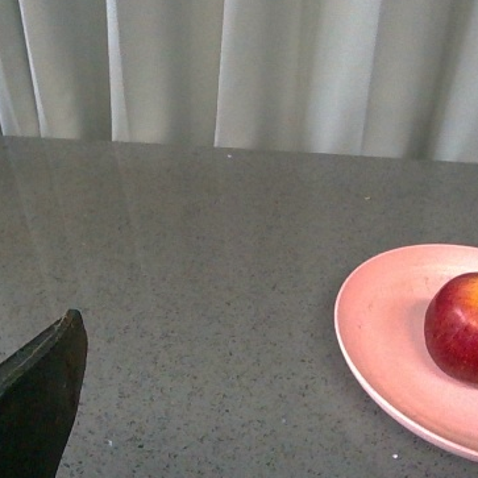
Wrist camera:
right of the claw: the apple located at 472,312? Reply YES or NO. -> YES
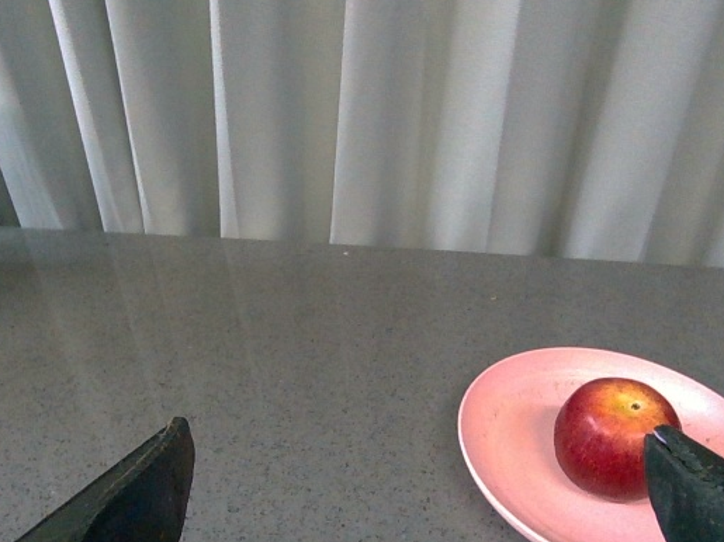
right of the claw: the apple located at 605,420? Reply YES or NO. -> YES
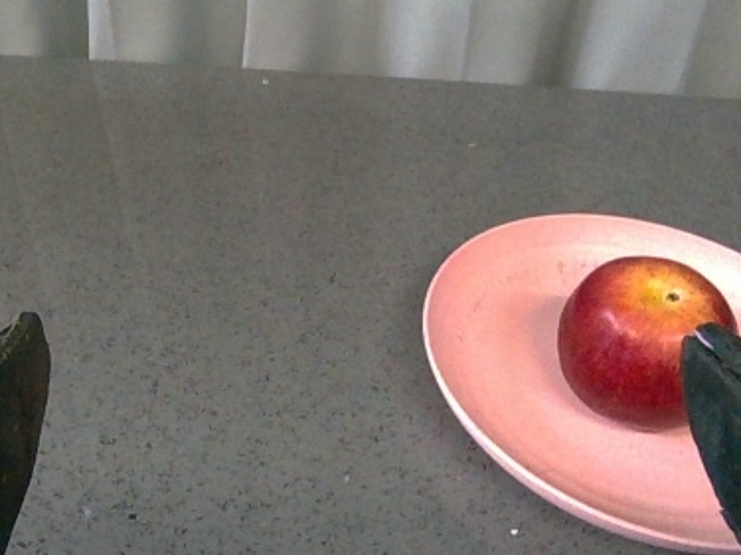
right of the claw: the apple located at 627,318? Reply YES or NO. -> YES
